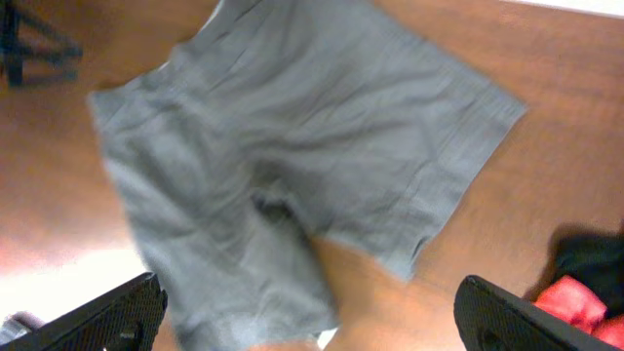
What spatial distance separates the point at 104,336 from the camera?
0.069 m

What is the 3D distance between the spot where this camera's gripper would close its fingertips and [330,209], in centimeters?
36.4

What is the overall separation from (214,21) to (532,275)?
61.1cm

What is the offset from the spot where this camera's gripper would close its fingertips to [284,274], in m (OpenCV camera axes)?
(-0.036, 0.110, 0.363)

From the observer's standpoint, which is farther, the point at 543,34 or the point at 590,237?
the point at 543,34

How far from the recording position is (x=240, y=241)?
19.00 inches

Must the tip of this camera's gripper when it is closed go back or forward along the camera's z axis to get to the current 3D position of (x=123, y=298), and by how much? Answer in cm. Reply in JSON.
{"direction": "back", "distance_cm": 1.9}

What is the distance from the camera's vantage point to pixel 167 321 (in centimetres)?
49.6

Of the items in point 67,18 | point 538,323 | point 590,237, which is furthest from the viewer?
point 67,18

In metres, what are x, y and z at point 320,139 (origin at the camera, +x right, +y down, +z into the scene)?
(0.017, -0.052, 0.475)

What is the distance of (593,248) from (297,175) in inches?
14.80

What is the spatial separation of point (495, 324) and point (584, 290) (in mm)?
391

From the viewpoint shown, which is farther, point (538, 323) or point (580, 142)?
point (580, 142)

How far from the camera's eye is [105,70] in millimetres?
594

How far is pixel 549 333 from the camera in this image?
0.060 meters

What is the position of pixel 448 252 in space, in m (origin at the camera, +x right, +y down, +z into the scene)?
(0.183, 0.102, 0.413)

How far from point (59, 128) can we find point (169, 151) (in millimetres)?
256

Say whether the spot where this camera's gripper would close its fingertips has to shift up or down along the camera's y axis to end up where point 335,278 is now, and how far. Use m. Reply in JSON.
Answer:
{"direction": "down", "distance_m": 0.111}

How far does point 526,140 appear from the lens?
0.408m

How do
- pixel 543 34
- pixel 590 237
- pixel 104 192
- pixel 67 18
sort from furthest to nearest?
pixel 67 18 > pixel 104 192 > pixel 543 34 > pixel 590 237

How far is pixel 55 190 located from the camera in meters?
0.585

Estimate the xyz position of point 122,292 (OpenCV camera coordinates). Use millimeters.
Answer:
(-45, 29, 76)

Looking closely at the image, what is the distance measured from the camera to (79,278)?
0.546 m

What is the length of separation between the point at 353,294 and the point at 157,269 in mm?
317

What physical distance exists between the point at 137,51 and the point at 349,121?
0.421 metres

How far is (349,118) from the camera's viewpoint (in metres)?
0.469

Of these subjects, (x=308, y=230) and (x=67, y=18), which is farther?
(x=67, y=18)
